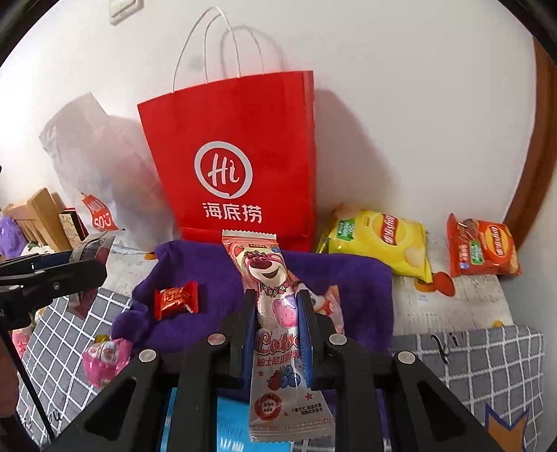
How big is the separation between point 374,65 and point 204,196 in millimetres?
321

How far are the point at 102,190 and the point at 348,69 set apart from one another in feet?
1.383

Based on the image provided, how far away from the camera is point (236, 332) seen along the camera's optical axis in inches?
3.16

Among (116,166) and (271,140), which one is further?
(116,166)

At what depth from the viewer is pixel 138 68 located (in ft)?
0.929

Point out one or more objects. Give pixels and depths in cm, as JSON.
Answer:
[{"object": "pink bear snack stick", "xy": [272, 312], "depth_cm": 10.2}, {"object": "red paper bag", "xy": [236, 165], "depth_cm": 27.2}, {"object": "red candy", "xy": [175, 301], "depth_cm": 27.3}, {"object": "purple cloth", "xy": [346, 279], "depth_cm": 29.7}]

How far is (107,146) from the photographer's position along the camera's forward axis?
26.9cm

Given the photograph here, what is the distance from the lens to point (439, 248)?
352mm

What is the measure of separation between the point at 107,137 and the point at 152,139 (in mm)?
101

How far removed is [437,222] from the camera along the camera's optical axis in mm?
373

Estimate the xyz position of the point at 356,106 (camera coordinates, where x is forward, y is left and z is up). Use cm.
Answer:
(29.7, -11.9, 18.3)

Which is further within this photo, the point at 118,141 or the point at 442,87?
the point at 118,141

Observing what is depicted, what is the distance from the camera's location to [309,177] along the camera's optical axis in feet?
0.847

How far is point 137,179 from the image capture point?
0.326 m

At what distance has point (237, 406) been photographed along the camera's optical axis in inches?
5.73

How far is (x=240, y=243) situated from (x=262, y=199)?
0.165 metres

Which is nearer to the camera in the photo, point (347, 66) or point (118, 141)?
point (347, 66)

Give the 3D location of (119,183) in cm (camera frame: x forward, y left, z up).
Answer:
(29.5, 25.4, 7.2)
